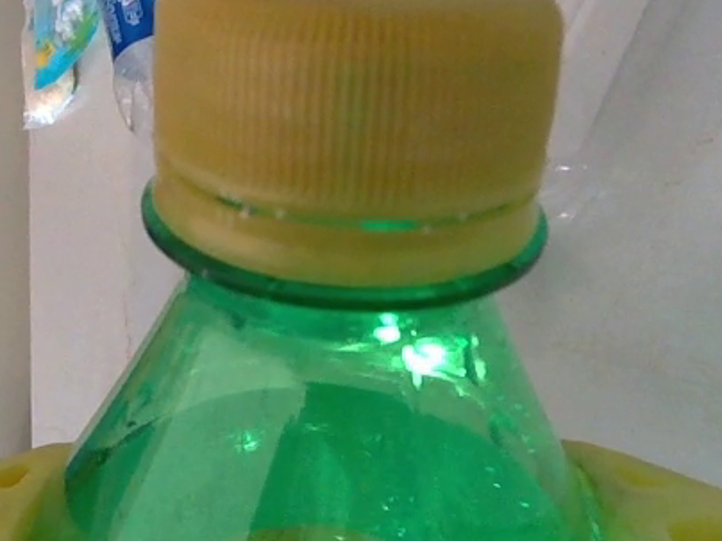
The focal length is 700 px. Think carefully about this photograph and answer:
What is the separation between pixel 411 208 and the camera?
0.06 metres

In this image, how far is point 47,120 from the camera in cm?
51.8

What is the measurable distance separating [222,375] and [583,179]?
16.4 centimetres

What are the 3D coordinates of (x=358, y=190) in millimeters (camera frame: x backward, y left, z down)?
(-60, 0, -7)

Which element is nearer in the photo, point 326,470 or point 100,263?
point 326,470

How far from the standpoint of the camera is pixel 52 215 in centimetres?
54.1

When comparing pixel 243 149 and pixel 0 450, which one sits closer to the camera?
pixel 243 149

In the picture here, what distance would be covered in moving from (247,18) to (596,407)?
18.2 centimetres

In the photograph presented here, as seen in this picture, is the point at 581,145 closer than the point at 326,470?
No

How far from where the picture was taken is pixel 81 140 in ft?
1.60

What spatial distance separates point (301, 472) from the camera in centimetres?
6.5

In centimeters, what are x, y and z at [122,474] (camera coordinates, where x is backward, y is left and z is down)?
(-7.1, 2.4, 2.1)

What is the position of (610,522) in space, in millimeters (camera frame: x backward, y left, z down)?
(-76, -26, 26)

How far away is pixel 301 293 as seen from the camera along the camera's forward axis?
64 millimetres

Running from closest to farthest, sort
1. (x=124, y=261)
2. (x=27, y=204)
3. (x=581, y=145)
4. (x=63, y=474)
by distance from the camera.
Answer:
(x=63, y=474) → (x=581, y=145) → (x=124, y=261) → (x=27, y=204)

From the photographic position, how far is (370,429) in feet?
0.22

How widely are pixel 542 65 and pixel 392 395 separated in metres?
0.03

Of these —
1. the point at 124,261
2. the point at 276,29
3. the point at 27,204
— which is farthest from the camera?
the point at 27,204

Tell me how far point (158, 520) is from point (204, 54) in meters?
0.04

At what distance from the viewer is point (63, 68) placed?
47.0 centimetres

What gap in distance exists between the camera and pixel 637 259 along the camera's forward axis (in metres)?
0.20

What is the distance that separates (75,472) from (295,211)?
0.147 ft

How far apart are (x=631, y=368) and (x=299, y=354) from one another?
158mm
